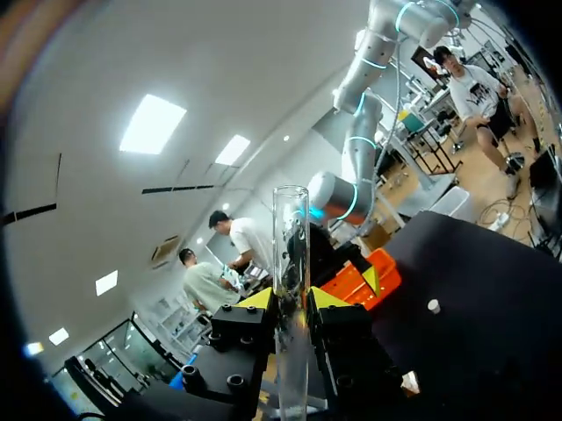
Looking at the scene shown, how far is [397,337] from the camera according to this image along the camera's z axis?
277mm

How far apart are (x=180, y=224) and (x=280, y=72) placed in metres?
3.41

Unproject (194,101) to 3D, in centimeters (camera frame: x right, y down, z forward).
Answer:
(-101.7, -126.1, 149.6)

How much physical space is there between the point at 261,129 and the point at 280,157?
6.607ft

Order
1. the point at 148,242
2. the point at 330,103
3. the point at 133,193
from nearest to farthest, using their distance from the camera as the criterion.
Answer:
the point at 133,193 < the point at 148,242 < the point at 330,103

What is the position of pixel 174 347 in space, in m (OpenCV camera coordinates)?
(-2.750, 3.046, 2.997)

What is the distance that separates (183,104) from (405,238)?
6.982 feet

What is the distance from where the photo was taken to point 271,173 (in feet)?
17.41

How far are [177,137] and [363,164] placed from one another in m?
2.12

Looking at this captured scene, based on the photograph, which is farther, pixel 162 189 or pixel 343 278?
pixel 162 189

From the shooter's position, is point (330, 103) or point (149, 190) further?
point (330, 103)

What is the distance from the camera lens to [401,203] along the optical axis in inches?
93.47

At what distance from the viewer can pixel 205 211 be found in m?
4.01

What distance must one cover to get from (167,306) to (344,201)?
4.95 m

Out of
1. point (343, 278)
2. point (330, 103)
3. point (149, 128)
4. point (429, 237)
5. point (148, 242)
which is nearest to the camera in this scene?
point (429, 237)

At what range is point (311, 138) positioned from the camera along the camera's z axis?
5038 mm

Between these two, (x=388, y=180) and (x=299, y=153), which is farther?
(x=299, y=153)

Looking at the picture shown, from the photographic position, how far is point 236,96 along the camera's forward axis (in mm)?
1967

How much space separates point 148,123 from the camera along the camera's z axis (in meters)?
1.15

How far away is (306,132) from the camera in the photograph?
502.7 centimetres

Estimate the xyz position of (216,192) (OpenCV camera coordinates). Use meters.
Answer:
(-1.626, -0.601, 3.871)

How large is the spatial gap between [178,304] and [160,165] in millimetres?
3720

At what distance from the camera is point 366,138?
48.5 centimetres
